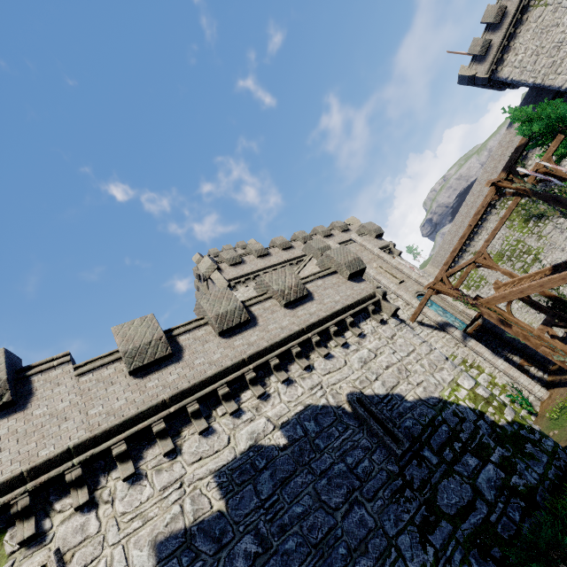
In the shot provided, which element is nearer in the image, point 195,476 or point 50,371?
point 195,476

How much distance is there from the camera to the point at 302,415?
357 inches

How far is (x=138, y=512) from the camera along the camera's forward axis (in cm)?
673

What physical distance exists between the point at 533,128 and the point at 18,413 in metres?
27.7

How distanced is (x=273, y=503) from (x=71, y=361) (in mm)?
7255

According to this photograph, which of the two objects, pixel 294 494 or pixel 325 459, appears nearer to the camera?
pixel 294 494

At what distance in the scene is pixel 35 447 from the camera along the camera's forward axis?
6980 millimetres

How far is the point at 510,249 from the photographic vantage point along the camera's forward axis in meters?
36.8

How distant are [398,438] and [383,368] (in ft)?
8.59

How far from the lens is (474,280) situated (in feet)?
136

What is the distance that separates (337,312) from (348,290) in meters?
1.80

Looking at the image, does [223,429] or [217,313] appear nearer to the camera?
[223,429]

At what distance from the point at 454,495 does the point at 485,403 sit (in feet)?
12.7

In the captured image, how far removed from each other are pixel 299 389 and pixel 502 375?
14.2 m

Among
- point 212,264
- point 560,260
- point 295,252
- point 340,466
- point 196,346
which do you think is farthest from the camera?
point 560,260

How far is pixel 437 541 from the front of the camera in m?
7.08

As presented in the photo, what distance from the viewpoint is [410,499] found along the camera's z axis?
25.3 ft

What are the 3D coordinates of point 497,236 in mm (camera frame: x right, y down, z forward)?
(28324, -6275, 37531)

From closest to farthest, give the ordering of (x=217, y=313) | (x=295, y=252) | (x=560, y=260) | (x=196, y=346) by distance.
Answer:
(x=196, y=346)
(x=217, y=313)
(x=295, y=252)
(x=560, y=260)

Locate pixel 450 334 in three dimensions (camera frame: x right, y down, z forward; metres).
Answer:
(10.89, 3.32, 18.48)

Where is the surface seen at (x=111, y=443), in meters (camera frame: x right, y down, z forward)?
(-4.48, 4.15, 7.36)

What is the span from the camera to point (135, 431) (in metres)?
7.67

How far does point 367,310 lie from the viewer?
42.8ft
